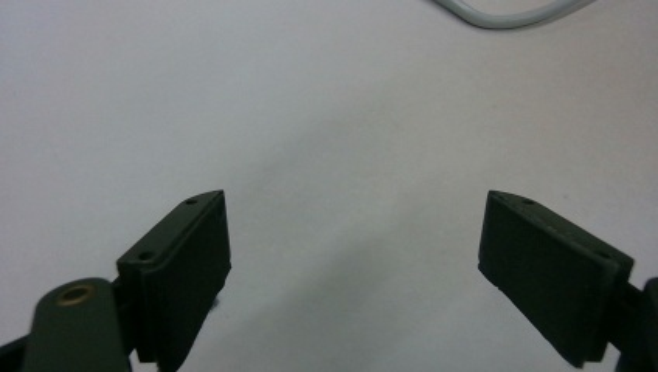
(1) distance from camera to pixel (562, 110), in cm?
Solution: 18.8 cm.
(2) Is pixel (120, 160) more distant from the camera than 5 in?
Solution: Yes.
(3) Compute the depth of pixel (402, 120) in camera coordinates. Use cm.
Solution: 19.4 cm.
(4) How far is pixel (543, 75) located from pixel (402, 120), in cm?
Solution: 9.1 cm.
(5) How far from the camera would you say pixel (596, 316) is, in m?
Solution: 0.069 m.
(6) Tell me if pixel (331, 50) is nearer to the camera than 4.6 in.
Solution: No.
